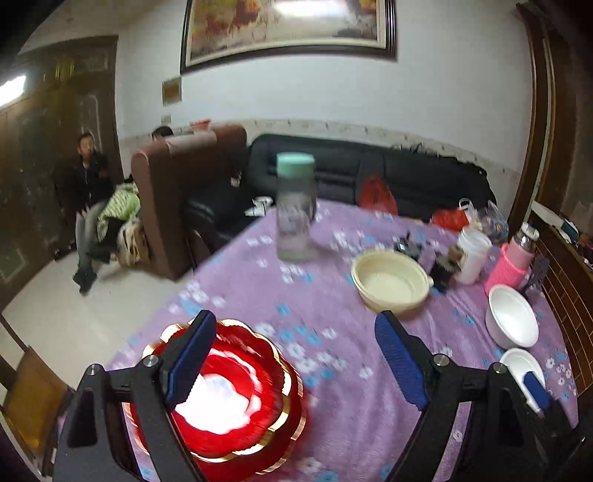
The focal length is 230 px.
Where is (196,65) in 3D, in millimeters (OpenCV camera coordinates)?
(-935, -1733, 1470)

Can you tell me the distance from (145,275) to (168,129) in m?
1.350

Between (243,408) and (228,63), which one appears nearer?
(243,408)

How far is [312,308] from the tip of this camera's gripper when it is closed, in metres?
0.253

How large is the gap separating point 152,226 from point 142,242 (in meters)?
0.202

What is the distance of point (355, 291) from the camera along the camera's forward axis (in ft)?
1.347

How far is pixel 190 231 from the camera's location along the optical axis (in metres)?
1.362

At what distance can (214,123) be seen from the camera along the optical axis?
178.4 cm

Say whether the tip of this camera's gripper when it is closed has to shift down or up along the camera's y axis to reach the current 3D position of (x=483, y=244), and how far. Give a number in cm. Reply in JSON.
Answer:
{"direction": "up", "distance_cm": 4.7}

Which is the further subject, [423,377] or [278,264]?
[278,264]

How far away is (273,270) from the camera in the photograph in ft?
1.472

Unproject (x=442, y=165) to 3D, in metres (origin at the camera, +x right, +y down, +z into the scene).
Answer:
(0.999, -0.575, 1.242)

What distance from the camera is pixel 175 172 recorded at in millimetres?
1149

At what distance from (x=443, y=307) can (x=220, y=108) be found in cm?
214.4

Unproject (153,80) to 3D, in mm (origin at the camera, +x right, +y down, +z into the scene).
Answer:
(-1585, -1887, 1628)

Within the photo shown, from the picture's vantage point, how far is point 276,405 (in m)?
0.181

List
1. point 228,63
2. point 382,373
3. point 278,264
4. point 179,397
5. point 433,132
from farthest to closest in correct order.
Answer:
point 228,63
point 433,132
point 278,264
point 382,373
point 179,397

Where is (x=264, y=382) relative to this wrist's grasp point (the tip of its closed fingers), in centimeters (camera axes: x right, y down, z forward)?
(-3.3, 10.3, 7.7)

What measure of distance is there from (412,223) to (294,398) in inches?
24.45

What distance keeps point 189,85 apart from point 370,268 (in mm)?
2341

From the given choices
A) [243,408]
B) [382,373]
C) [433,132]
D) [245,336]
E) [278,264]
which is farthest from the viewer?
[433,132]

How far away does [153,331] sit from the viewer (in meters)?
0.297

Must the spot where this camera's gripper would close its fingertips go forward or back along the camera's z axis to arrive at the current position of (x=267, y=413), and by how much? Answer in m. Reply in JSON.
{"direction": "forward", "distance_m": 0.045}

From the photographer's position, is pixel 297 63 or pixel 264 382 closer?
pixel 264 382

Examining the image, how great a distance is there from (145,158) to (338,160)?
118.2 centimetres

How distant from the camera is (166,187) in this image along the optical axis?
113.1 cm

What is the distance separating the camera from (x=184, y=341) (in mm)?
83
